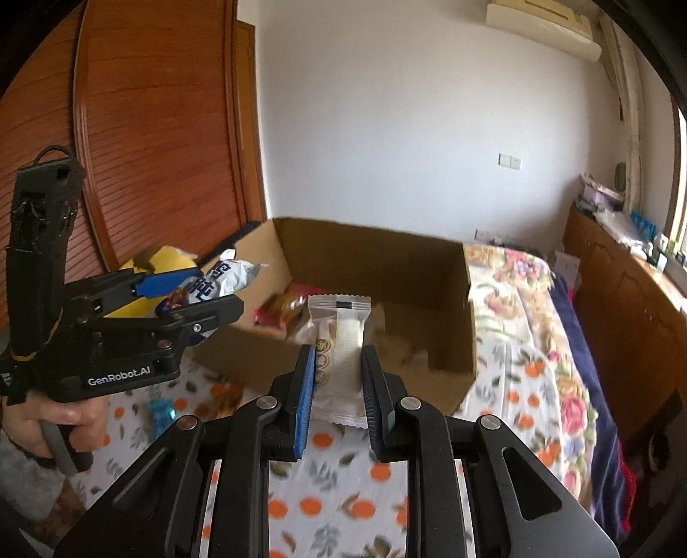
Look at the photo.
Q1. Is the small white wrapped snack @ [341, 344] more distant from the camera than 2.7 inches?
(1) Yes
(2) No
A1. 1

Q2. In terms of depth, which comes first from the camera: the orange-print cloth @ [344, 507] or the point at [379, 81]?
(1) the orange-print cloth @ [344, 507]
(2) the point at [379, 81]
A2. 1

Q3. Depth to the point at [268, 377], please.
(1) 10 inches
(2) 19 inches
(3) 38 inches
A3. 1

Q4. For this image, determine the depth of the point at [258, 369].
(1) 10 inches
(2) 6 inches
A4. 1

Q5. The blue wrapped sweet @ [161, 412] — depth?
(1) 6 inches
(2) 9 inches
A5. 2

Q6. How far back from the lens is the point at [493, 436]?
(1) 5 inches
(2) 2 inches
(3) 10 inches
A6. 2

